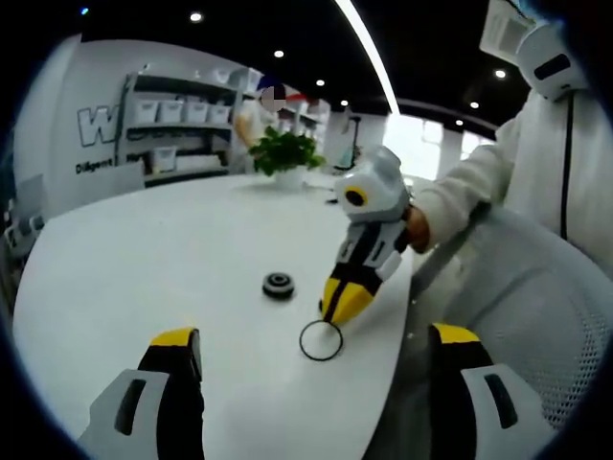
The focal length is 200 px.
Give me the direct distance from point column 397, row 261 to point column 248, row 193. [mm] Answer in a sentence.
The segment joining point column 397, row 261 and point column 248, row 193 has a length of 755 millimeters.
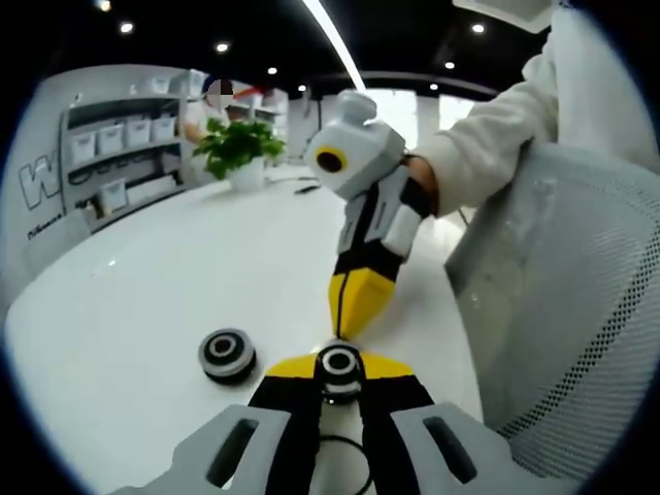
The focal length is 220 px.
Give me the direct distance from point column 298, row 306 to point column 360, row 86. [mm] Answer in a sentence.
The segment joining point column 298, row 306 and point column 360, row 86 has a length of 5391 millimeters.
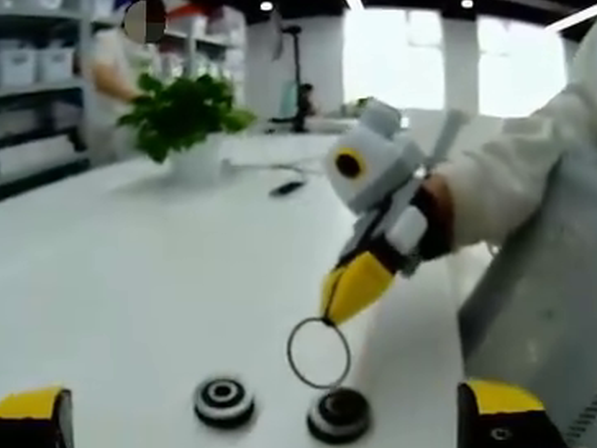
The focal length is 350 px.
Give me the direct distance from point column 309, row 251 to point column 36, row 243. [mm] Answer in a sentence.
The segment joining point column 309, row 251 and point column 36, row 243 has a length of 481 millimeters.
